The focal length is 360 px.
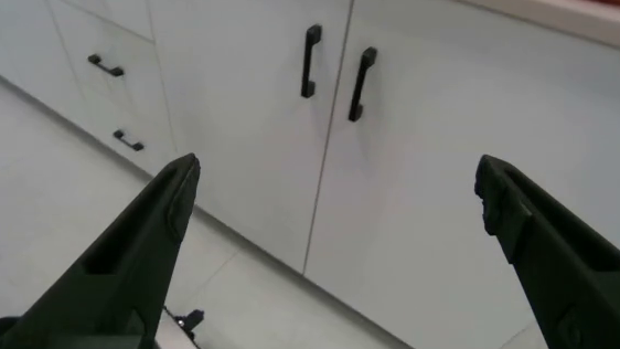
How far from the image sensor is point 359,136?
52.2cm

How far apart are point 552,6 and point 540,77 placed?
2.60 inches

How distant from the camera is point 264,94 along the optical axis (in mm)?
600

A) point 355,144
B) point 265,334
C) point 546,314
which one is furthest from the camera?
point 265,334

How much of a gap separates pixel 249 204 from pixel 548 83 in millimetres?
635

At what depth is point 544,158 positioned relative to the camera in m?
0.382

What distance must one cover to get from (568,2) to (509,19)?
1.98 inches

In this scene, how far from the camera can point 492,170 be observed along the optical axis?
0.357ft

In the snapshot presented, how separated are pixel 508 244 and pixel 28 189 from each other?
1.295 metres

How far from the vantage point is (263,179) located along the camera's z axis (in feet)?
2.431

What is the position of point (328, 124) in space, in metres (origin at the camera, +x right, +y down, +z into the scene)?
(0.027, -0.076, 0.546)

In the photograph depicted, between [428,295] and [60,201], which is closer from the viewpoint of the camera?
[428,295]

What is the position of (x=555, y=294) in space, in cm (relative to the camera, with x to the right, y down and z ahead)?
(5.5, 2.7, 8.0)

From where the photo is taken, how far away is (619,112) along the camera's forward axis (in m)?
0.321

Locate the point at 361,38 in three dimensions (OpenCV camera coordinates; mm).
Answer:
(62, -166, 435)

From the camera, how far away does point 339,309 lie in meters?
0.869

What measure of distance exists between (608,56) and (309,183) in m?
0.453

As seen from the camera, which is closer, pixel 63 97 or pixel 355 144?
pixel 355 144

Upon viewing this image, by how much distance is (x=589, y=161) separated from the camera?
0.356 m

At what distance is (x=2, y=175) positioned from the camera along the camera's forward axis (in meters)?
1.073

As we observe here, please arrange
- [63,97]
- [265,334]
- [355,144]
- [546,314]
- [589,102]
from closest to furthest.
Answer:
[546,314], [589,102], [355,144], [265,334], [63,97]

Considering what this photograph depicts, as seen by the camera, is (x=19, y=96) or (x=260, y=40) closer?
(x=260, y=40)

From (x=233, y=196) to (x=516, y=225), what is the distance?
0.798 m
